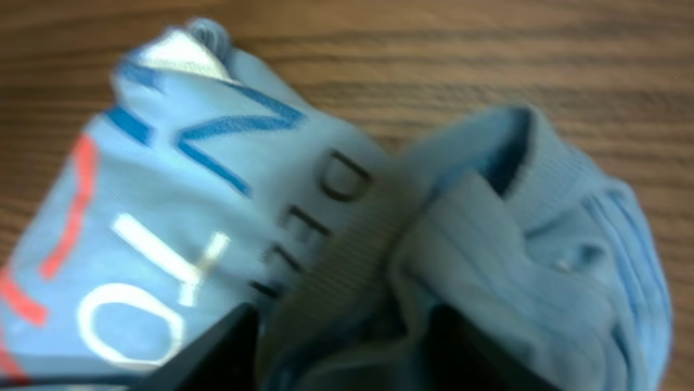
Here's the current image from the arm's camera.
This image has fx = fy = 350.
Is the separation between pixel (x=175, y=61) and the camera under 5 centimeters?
No

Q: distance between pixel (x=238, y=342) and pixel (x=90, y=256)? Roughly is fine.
6 centimeters

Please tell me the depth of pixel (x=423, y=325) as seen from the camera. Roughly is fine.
8 centimeters

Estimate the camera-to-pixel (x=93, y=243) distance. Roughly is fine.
11 centimeters

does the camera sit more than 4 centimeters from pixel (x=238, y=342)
Yes

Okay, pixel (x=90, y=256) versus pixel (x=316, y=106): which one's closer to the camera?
Pixel (x=90, y=256)

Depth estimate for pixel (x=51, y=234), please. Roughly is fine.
11 centimeters

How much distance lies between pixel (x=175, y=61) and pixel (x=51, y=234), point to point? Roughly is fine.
7 centimeters

